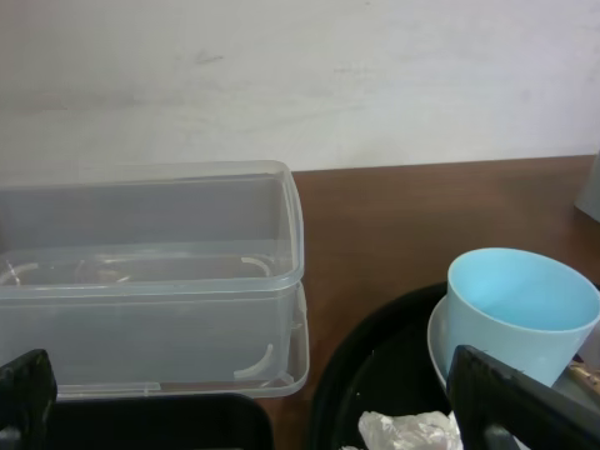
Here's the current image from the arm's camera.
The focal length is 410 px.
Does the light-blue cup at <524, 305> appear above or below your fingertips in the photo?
above
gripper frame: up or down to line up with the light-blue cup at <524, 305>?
down
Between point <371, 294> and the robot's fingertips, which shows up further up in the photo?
point <371, 294>
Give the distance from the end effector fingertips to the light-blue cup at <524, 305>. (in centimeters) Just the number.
24.5
